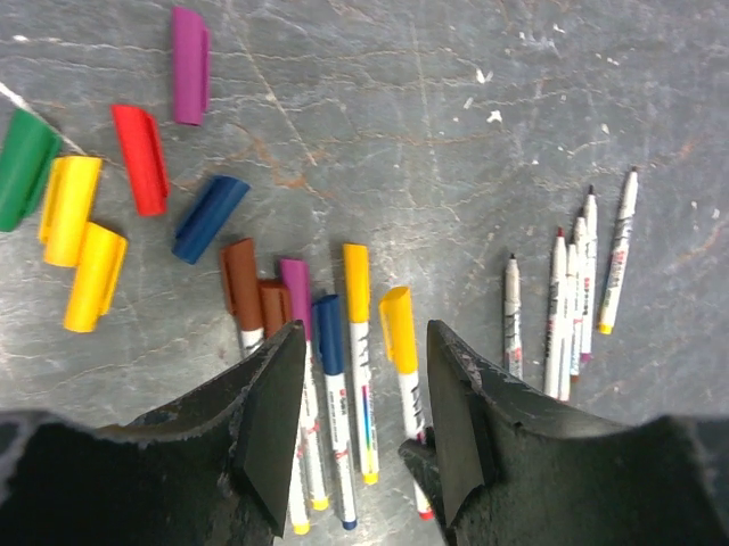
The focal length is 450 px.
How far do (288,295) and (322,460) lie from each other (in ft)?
0.337

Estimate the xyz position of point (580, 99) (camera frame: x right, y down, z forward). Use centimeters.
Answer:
(14.3, -11.9, 30.3)

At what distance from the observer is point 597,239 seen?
34.0 centimetres

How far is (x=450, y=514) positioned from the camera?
0.340 feet

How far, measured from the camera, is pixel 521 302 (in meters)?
0.308

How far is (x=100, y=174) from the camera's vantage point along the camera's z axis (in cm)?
17.1

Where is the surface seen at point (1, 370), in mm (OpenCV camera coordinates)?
(-139, 37, 166)

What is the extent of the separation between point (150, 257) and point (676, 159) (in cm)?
41.3

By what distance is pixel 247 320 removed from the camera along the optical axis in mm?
201

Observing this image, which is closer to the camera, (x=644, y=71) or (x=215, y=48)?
(x=215, y=48)

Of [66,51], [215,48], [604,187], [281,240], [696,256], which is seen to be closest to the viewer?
[66,51]

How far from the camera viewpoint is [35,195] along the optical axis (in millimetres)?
157

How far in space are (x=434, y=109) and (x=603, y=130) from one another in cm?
15.5

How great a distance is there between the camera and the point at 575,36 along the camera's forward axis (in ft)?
0.949

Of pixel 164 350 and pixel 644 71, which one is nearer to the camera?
pixel 164 350

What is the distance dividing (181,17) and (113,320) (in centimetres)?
12.2

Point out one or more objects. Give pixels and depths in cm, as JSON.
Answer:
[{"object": "yellow cap", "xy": [398, 330], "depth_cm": 19.9}]

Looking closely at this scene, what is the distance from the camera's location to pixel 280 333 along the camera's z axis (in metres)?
0.130
